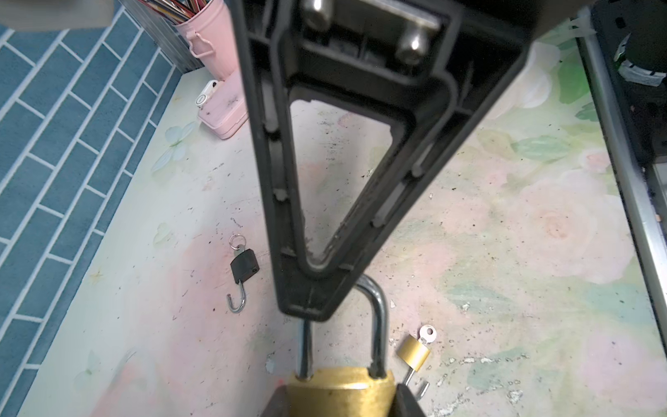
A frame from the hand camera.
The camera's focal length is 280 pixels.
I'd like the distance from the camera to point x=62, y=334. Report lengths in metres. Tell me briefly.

The camera sees point x=62, y=334 at a depth of 0.425 metres.

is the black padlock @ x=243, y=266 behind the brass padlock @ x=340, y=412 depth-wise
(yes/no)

yes

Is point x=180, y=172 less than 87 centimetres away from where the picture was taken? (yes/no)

yes

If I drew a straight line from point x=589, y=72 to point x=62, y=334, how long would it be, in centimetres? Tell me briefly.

The vector from point x=589, y=72 to point x=62, y=334 has a length of 76.1 centimetres.

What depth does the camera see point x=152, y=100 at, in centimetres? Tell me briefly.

From the lens, point x=152, y=100 is about 64.7 centimetres away.

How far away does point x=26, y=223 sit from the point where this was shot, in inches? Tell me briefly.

Measured from the camera, point x=26, y=223 is 17.4 inches away.

